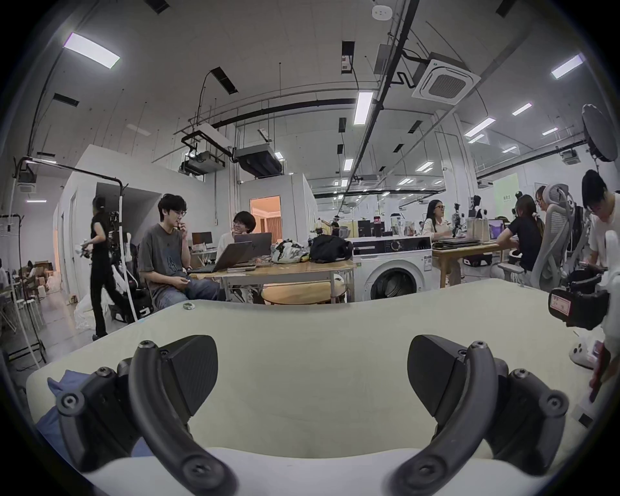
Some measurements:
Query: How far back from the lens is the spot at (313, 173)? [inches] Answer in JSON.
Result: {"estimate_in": 310.0}
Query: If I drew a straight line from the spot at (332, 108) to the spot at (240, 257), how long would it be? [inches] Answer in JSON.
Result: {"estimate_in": 238.4}
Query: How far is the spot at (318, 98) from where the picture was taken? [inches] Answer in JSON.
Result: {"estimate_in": 149.2}
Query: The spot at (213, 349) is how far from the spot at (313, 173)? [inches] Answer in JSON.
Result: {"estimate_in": 335.1}
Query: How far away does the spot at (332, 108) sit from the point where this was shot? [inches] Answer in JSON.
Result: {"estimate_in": 191.6}
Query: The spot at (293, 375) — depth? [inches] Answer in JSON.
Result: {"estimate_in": 14.7}
